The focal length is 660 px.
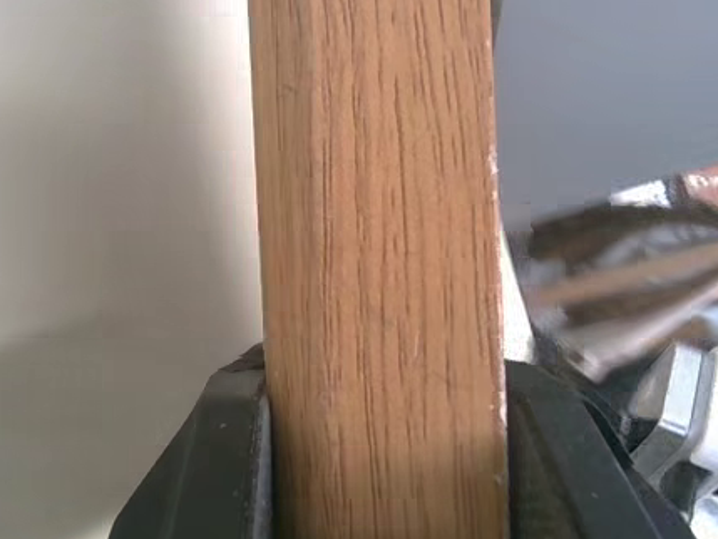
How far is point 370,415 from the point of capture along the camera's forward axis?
0.226 feet

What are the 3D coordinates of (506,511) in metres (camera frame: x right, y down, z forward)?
(0.016, 0.026, 0.069)

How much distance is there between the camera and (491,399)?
70mm

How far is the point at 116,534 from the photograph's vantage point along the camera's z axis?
59 millimetres

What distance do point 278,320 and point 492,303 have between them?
0.079 feet

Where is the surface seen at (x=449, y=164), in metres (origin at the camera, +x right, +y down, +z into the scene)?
(0.010, -0.011, 0.074)

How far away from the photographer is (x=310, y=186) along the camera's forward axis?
0.237 ft

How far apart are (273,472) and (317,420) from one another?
0.038 ft

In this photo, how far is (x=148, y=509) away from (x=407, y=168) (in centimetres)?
4.4

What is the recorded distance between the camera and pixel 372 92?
74 millimetres

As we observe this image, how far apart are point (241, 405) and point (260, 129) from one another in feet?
0.112

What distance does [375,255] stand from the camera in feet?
0.233

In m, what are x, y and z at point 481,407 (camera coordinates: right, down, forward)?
(0.013, 0.015, 0.070)

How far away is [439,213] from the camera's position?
0.073 metres

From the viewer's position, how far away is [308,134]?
7.3cm

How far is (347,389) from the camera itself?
69 mm
